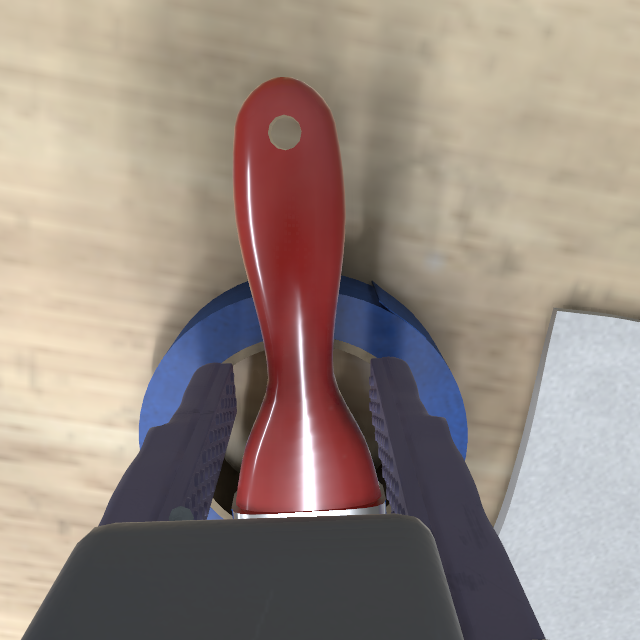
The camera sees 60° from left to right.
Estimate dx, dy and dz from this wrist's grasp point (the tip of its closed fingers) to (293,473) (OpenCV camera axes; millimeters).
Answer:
(-3, 29, 6)

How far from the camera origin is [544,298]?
19.7cm

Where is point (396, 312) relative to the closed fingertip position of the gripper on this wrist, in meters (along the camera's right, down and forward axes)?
(0.030, -0.022, 0.007)

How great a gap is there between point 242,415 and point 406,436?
4.09 inches

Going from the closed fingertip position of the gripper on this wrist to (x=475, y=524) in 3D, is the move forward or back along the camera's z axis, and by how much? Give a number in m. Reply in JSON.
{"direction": "back", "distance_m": 0.074}

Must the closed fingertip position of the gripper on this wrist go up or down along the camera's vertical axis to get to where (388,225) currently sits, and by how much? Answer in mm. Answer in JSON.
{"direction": "up", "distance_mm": 52}

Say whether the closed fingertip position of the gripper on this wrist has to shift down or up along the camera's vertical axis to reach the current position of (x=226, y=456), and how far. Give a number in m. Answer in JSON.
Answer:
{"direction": "down", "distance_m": 0.034}

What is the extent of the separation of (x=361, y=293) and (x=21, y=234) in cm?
11.8

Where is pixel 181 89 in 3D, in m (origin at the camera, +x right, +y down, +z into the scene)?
(-0.044, -0.073, 0.174)

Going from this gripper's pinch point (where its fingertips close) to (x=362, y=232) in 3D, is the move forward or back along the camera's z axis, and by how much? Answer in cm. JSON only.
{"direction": "forward", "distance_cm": 2.1}

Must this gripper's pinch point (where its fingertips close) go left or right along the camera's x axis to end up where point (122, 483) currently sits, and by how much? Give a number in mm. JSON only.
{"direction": "left", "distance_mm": 34}

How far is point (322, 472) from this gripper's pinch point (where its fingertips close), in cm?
3.0

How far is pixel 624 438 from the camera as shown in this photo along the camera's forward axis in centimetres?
21.1

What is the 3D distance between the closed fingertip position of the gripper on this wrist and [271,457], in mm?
26

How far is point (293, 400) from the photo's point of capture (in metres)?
0.167

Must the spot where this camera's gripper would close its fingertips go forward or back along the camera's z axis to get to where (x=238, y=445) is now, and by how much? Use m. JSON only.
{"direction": "forward", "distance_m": 0.048}

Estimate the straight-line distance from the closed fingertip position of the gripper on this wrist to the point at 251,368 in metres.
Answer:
0.043

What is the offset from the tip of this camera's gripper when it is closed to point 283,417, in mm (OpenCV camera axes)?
(-6, 10, 1)

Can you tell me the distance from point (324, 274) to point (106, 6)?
0.106 meters

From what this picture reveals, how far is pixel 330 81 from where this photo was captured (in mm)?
173
